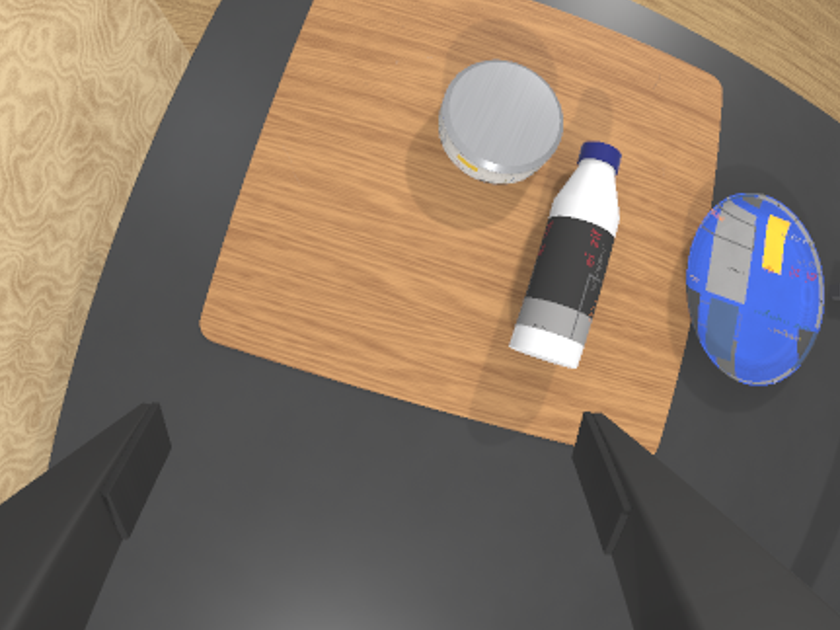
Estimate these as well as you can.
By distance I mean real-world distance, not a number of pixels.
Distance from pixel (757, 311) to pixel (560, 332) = 20.0 cm
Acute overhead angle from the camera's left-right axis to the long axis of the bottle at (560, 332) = 71°
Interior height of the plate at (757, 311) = 1.3 cm
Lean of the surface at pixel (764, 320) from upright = 90°
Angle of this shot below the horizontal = 85°
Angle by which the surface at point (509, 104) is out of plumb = 90°
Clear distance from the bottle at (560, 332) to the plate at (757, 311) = 6.8 cm
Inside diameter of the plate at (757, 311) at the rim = 15.1 cm
